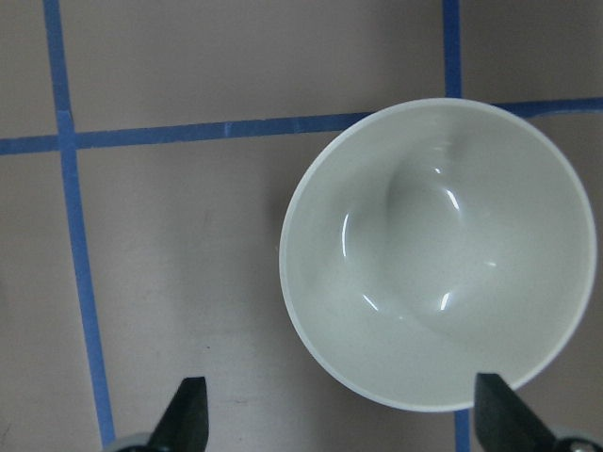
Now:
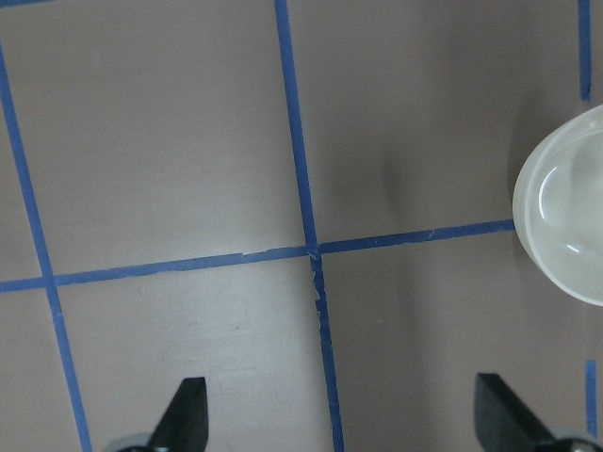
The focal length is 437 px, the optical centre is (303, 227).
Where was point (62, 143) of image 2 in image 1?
[151, 328]
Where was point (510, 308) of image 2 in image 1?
out of view
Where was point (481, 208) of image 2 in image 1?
out of view
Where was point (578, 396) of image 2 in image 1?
out of view
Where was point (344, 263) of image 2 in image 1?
out of view
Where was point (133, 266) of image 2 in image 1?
out of view
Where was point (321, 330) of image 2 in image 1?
out of view
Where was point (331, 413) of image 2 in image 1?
out of view
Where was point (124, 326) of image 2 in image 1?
out of view
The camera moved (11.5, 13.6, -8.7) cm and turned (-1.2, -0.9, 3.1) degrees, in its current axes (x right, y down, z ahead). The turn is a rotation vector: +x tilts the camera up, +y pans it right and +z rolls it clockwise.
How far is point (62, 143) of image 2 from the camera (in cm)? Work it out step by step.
In image 1: (151, 328)
Lens distortion: small
With the camera's turn undone = (151, 328) rotated by (1.2, 0.9, -3.1) degrees = (165, 326)
Parallax in y = 326 − 143 = 183 px
Pixels from centre = 326 − 227 = 99 px
Depth = (focal length × move down − pixels from centre × move ahead) / parallax = (437 × 13.6 − 99 × (-8.7)) / 183 = (5943.2 − (-861.3)) / 183 = 6804.5 / 183 = 37.2 cm
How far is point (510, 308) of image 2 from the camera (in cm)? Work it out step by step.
In image 1: out of view, so can't triangulate
Depth by eye ≈ 39.5 cm
